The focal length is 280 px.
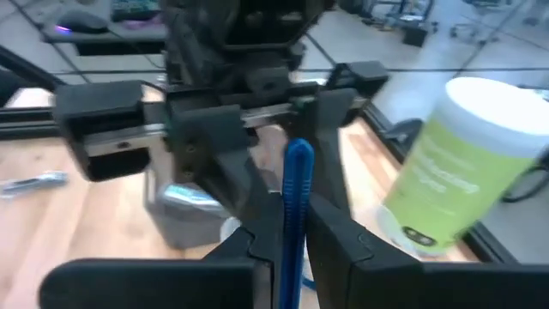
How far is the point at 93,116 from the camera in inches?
4.29

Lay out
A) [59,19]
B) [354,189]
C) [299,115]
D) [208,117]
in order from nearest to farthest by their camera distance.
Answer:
[208,117] → [299,115] → [354,189] → [59,19]

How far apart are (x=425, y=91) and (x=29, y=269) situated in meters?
3.041

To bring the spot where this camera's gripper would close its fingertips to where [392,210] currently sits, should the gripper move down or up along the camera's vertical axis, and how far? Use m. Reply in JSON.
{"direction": "down", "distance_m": 0.054}

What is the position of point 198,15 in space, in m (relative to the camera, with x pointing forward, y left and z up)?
(0.152, 0.041, 0.078)

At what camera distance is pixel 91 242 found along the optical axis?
1.142 feet

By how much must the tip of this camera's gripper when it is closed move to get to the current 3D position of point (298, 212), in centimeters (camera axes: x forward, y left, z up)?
(-1.3, 0.2, -0.1)

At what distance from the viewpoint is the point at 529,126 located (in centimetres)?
23.9

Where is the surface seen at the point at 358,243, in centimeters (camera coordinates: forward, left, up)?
(6.6, -2.1, -2.1)

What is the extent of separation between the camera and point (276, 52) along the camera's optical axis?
0.512 feet

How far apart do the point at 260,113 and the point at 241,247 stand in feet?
0.350

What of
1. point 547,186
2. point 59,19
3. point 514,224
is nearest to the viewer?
point 59,19

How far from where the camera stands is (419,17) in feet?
13.481

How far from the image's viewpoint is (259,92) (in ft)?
0.503

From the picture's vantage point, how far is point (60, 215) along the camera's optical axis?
1.222 ft

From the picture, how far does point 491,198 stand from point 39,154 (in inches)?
25.25

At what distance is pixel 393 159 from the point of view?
0.525m

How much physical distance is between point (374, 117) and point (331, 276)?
22.55 inches

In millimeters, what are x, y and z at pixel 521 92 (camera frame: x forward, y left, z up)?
(282, -255, 66)

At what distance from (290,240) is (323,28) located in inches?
168.88

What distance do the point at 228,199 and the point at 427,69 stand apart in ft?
11.721

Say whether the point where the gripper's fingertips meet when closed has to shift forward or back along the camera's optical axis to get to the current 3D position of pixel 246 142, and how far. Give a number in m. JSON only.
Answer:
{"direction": "forward", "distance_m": 0.022}

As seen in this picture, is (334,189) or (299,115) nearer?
(334,189)

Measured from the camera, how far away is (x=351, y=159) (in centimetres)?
51.5

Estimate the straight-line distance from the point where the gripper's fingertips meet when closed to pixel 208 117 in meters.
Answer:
0.054

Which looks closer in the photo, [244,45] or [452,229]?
[244,45]

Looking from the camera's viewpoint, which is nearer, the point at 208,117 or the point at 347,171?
the point at 208,117
